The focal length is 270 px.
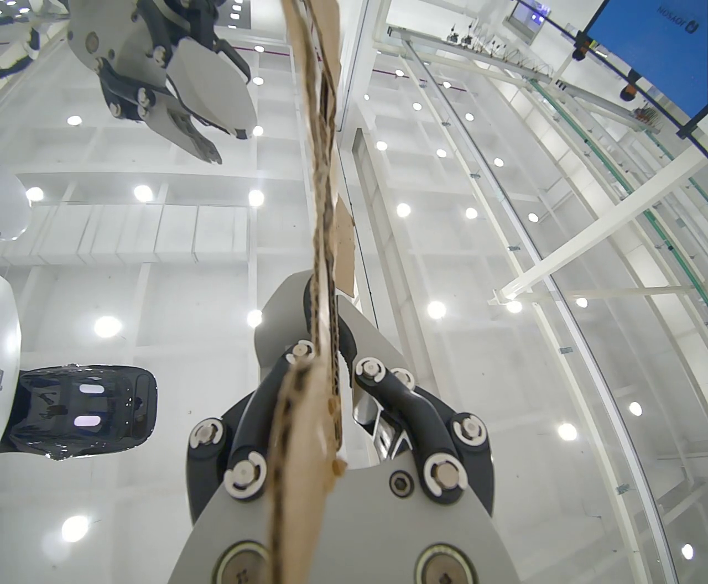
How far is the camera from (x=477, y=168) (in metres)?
5.011

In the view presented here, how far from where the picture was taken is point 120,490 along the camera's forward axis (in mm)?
3117

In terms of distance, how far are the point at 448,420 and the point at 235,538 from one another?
0.061m

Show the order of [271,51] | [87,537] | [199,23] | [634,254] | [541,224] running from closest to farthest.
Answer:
[199,23] → [87,537] → [634,254] → [541,224] → [271,51]

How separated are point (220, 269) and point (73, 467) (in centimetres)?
344.6

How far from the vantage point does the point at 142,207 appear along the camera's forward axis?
16.401ft

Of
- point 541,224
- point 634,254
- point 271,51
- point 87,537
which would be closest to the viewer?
point 87,537

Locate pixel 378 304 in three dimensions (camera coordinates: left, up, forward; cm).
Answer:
(-57.7, -9.1, 451.9)

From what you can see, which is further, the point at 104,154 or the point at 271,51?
the point at 271,51

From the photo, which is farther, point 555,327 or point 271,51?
point 271,51

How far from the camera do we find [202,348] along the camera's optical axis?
13.450 ft

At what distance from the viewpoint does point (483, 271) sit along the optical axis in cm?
456.6

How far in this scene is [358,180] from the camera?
6.099 m

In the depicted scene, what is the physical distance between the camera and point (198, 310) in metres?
4.353

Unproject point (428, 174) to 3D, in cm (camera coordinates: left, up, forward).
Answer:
(-180.8, 269.5, 565.1)

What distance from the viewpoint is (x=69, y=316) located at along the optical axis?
12.921ft

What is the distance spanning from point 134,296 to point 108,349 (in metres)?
0.932

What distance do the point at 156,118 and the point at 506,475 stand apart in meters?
4.554

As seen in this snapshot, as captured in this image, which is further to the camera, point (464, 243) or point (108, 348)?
point (464, 243)

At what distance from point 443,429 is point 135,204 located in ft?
21.994

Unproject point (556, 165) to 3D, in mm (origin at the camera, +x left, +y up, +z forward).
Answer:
(-3930, 2479, 4669)

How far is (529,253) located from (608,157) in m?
2.086

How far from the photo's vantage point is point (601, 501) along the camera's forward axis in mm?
3160
